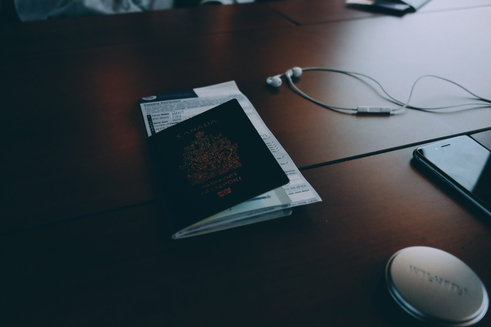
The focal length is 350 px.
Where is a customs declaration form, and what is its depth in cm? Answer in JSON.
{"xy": [208, 100], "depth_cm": 35.1}
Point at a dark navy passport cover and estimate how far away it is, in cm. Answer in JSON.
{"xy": [211, 164], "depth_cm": 25.8}
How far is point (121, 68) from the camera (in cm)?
41.0
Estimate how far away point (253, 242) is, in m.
0.235
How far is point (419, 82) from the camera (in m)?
0.405
